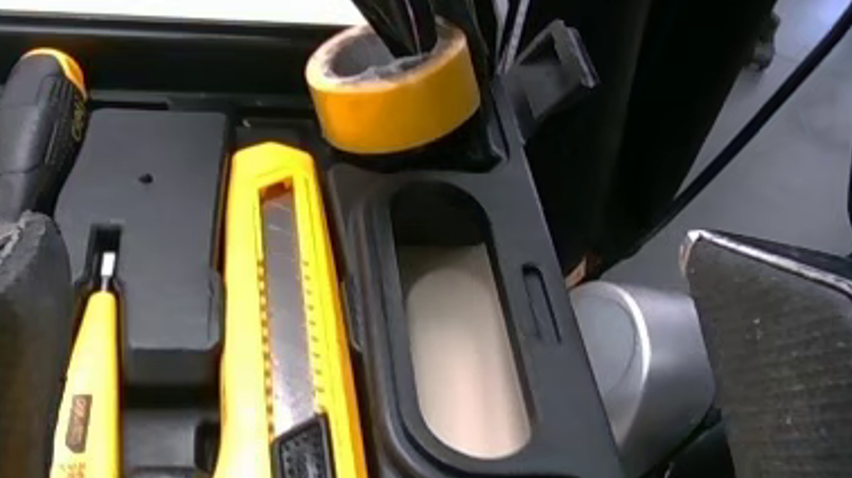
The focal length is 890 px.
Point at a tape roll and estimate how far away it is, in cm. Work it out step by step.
Pixel: (384, 104)
Edges: (313, 105), (473, 65)
Span in pixels = sqrt((473 - 313)^2 + (105 - 65)^2) = 165 px
Real span ≈ 4.4 cm
Distance from the camera = focal length * real span / span in pixels = 890 * 4.4 / 165 = 23.7 cm
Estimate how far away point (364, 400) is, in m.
0.198
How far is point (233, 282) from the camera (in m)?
0.215
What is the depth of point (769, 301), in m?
0.083
